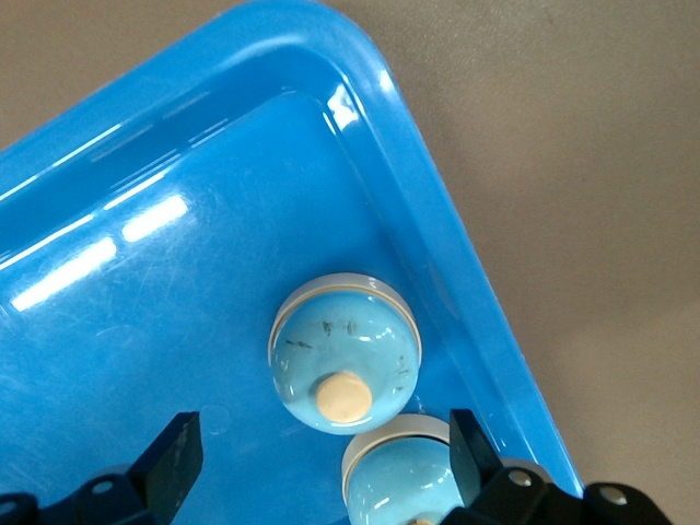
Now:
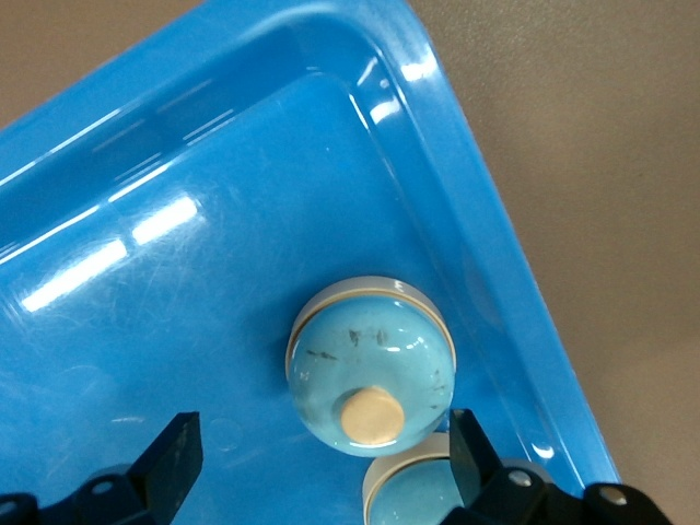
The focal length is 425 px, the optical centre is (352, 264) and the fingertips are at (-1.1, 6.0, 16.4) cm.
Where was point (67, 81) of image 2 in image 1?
[67, 103]
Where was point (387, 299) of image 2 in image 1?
[357, 293]
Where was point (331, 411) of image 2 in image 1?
[308, 393]
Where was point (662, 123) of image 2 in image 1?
[600, 133]
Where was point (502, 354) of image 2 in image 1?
[462, 342]
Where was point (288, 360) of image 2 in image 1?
[270, 349]
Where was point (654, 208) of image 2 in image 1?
[597, 209]
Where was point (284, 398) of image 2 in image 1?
[268, 383]
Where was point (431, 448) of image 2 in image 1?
[401, 428]
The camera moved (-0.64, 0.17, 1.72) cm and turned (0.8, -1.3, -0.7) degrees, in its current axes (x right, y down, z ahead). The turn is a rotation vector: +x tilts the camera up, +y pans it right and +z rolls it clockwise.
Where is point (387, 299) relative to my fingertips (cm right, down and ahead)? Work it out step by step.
Same point in image 1: (357, 293)
Lens distortion: small
With the camera's turn undone = (357, 293) rotated by (-0.8, 1.3, 0.7) degrees = (366, 299)
Disparity in x = 366 - 387 = -21 px
Pixels from centre = 366 - 352 = 14 px
Depth = (focal length * move right - pixels from centre * move ahead) / disparity = (425 * (-0.64) - 14 * 1.72) / (-21) = (-272 - 24.08) / (-21) = -296.08 / (-21) = 14.1 cm
Right of the camera = (x - centre x) * depth / focal length = (387 - 352) * 14.1 / 425 = 1.2 cm
Down from the camera = (y - centre y) * depth / focal length = (299 - 264) * 14.1 / 425 = 1.2 cm
From the fingertips = (right, down, depth) - fingertips = (1.2, 1.2, 14.1) - (-1.1, 6.0, 16.4) = (2.3, -4.8, -2.3) cm
Is that point where the fingertips would close? no
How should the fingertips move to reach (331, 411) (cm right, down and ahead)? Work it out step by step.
Same point in image 1: (308, 393)
Lens distortion: small
With the camera's turn undone = (308, 393) rotated by (-0.8, 1.3, 0.7) degrees = (316, 399)
Disparity in x = 316 - 331 = -15 px
Pixels from centre = 316 - 352 = -36 px
Depth = (focal length * move right - pixels from centre * move ahead) / disparity = (425 * (-0.64) - (-36) * 1.72) / (-15) = (-272 - (-61.92)) / (-15) = -210.08 / (-15) = 14.0 cm
Right of the camera = (x - centre x) * depth / focal length = (331 - 352) * 14.0 / 425 = -0.7 cm
Down from the camera = (y - centre y) * depth / focal length = (411 - 264) * 14.0 / 425 = 4.8 cm
From the fingertips = (right, down, depth) - fingertips = (-0.7, 4.8, 14.0) - (-1.1, 6.0, 16.4) = (0.4, -1.2, -2.4) cm
Is that point where the fingertips would close? maybe
